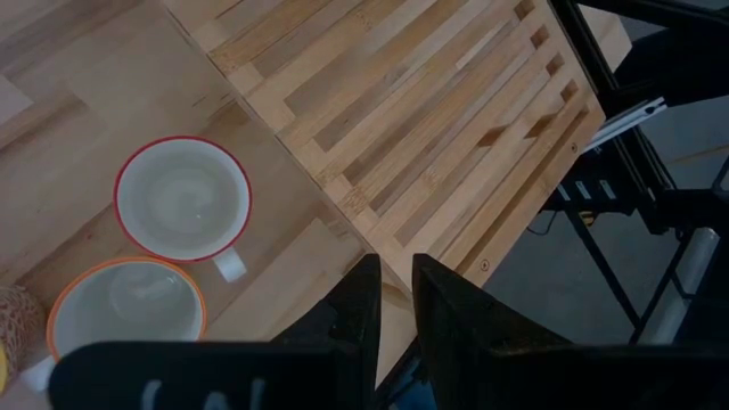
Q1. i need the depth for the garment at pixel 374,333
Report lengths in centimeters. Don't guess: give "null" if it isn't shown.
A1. null

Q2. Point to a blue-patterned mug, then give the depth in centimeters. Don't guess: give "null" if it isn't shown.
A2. null

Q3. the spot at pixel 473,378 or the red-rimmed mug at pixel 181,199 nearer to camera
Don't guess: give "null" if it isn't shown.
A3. The spot at pixel 473,378.

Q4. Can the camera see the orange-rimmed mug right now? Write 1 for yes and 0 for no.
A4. 1

